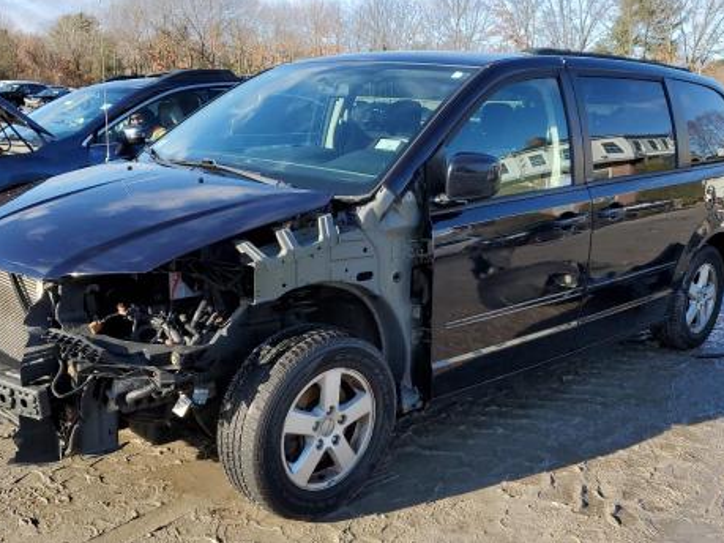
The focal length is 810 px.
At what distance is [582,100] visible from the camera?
4.32 meters

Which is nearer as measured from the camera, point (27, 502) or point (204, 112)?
point (27, 502)

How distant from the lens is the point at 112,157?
641 centimetres

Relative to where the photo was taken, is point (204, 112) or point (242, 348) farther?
point (204, 112)

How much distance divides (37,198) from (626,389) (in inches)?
138

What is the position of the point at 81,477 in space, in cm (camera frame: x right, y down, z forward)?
(-127, 93, 366)

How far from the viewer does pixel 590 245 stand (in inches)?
171

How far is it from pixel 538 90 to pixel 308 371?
79.0 inches

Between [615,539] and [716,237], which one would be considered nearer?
[615,539]

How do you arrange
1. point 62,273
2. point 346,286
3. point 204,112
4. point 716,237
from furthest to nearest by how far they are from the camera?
point 716,237 → point 204,112 → point 346,286 → point 62,273

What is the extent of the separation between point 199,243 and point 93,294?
57 centimetres

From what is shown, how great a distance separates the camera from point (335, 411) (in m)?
3.26

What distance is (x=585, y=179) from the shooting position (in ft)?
14.1

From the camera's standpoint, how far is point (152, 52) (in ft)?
38.3

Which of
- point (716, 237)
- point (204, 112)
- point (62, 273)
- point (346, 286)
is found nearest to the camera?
point (62, 273)

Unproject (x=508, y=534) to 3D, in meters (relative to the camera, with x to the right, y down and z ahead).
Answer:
(0.60, 1.08, 3.28)

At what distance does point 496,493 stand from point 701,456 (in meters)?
1.23

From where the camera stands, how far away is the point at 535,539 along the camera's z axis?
3.25 meters

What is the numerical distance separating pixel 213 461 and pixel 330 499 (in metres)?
0.74

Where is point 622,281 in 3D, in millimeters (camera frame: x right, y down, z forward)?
(1533, 61, 4714)

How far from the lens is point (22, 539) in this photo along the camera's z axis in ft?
10.4

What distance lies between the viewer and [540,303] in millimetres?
4123

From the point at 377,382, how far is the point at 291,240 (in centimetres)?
72
